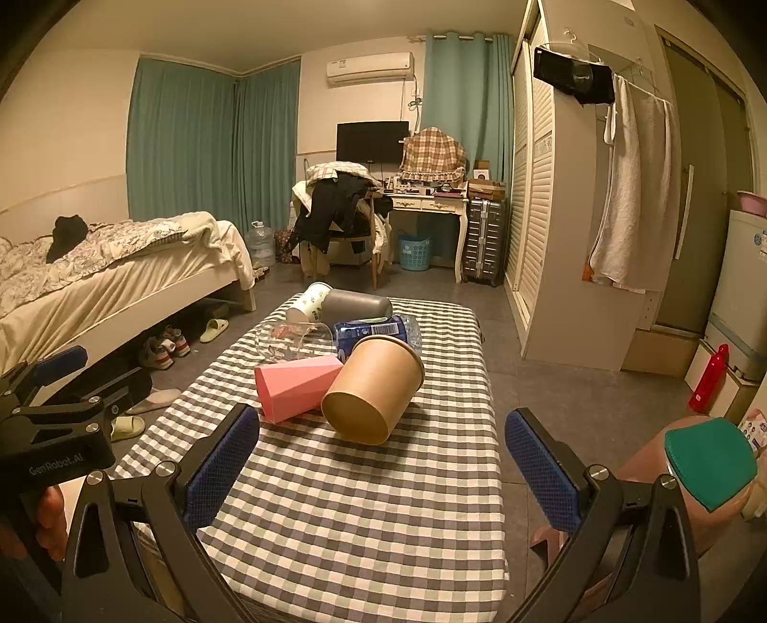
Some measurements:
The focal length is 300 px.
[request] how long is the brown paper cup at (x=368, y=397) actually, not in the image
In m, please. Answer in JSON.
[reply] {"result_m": 0.119}
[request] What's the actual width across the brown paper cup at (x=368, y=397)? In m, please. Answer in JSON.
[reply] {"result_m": 0.072}
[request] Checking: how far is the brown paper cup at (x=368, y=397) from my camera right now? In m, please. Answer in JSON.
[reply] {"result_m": 0.255}
